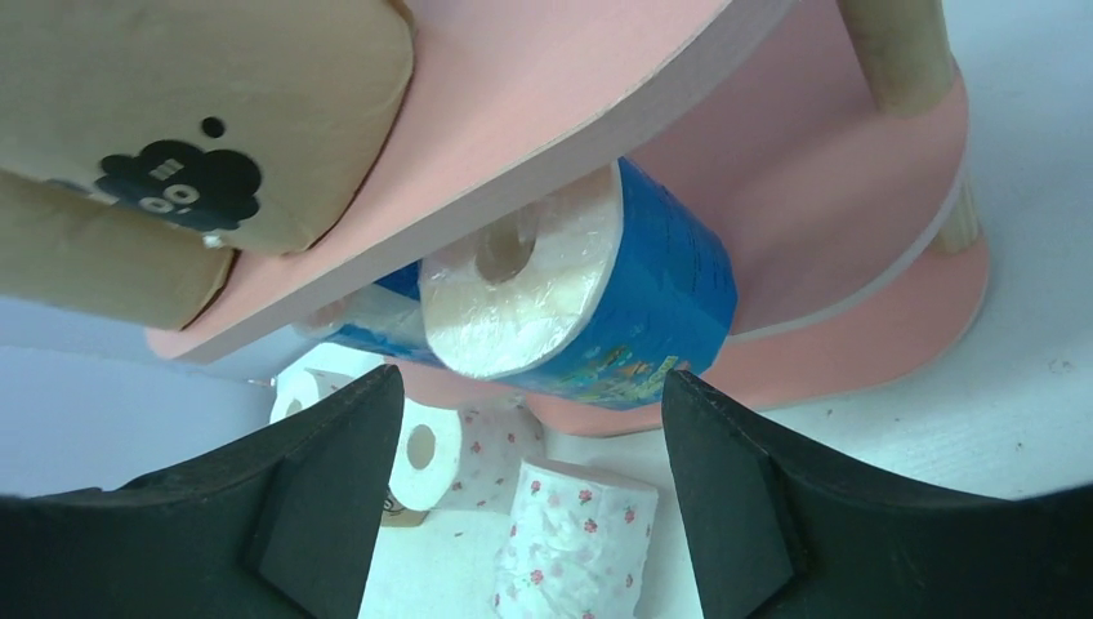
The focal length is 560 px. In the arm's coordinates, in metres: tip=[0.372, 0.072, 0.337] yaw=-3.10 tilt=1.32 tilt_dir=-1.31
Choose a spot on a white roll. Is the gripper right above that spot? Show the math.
White roll: pixel (460, 451)
Where the gripper would land: (733, 435)
Offset right in the image ≈ -0.269 m
Offset up in the image ≈ 0.020 m (as if seen from straight overhead; perspective puts the point's pixel below the landing spot)
Image right, in the arm's axes = (cos(yaw), sin(yaw)) = (cos(-3.10), sin(-3.10)) = (-0.999, -0.042)
Image up, in the arm's axes = (-sin(yaw), cos(yaw)) = (0.042, -0.999)
Move = offset right · image right + offset up · image up = -0.269 · (-0.999, -0.042) + 0.020 · (0.042, -0.999) = (0.270, -0.009) m
Target = tip + move = (0.372, 0.072) + (0.270, -0.009) = (0.642, 0.063) m
Length of the move = √(0.270² + (-0.009)²) = 0.270 m
Lined up (within 0.02 m)? 0.270 ≥ 0.02, so no
